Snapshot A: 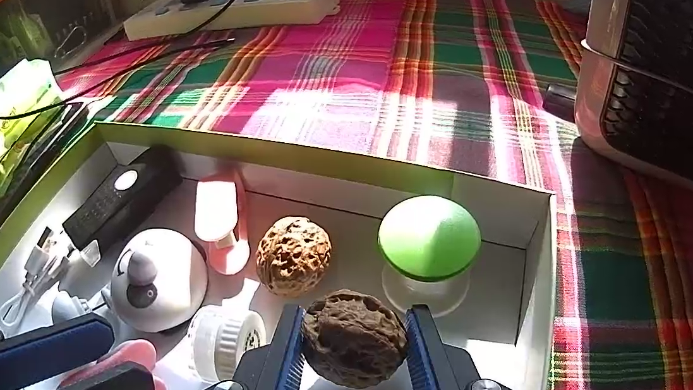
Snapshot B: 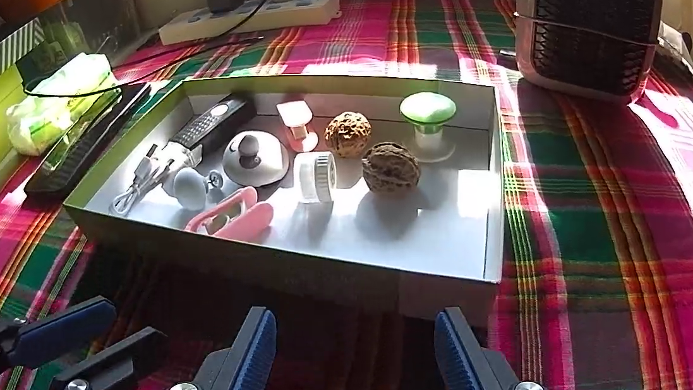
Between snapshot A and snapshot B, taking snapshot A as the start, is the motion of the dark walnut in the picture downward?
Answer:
no
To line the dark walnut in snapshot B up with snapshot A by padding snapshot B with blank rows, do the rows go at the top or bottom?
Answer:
top
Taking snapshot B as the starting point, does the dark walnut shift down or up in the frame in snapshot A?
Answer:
down
